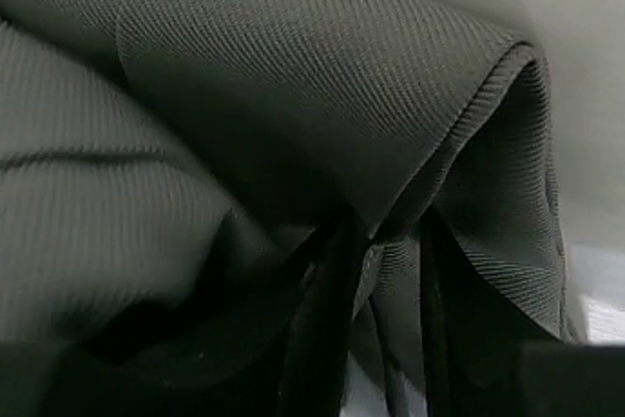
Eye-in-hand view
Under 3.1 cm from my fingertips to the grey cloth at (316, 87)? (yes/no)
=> No
